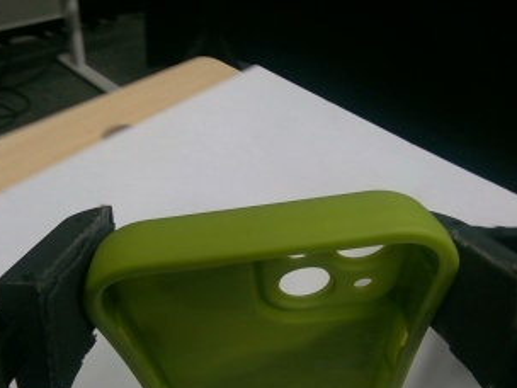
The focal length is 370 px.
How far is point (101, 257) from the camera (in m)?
0.075
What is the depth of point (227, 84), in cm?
51.0
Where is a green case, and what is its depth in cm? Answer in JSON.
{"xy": [227, 341], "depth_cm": 9.7}
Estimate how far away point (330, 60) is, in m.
1.124
